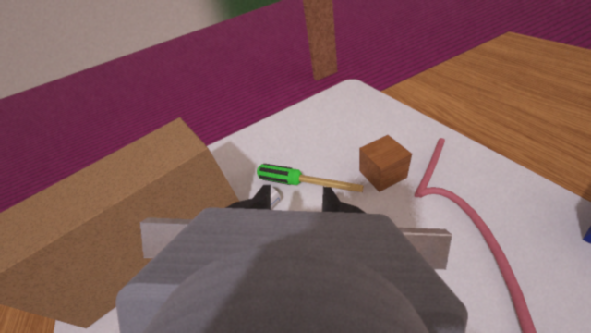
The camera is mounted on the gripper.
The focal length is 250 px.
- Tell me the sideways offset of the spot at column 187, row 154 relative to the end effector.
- 7.7 centimetres to the left, more or less.
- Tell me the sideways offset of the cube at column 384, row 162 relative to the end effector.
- 7.1 centimetres to the right, more or less.
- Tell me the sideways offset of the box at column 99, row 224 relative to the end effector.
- 12.2 centimetres to the left, more or less.
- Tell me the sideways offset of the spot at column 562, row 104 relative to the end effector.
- 26.7 centimetres to the right, more or less.
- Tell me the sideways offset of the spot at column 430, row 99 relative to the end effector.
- 15.7 centimetres to the right, more or less.
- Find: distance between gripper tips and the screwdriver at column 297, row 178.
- Approximately 7.2 centimetres.
